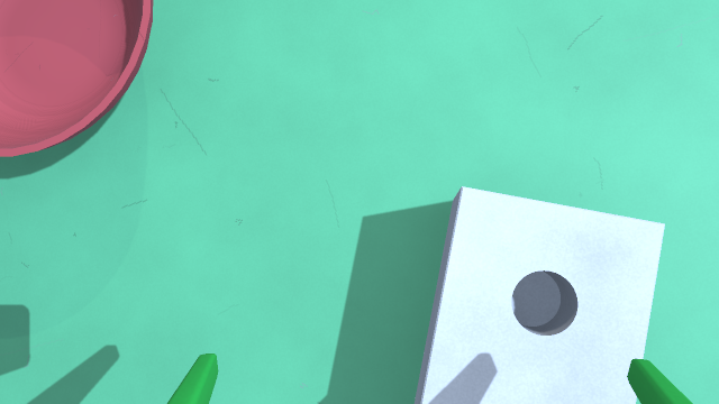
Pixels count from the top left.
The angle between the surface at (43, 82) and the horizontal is 0 degrees.
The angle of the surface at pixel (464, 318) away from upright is 90 degrees.
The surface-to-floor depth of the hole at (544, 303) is 2.1 cm.
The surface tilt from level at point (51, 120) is 37 degrees.
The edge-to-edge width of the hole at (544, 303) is 2.0 cm.
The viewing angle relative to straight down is 8 degrees.
